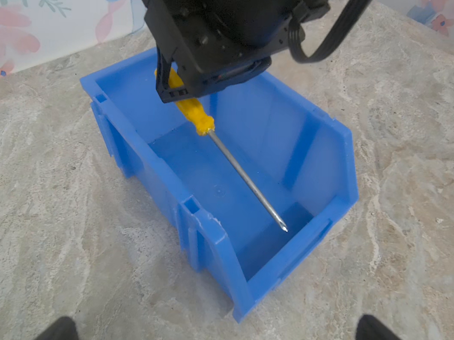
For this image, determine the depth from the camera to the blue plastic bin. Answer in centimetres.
The camera is 29.7 cm from the blue plastic bin.
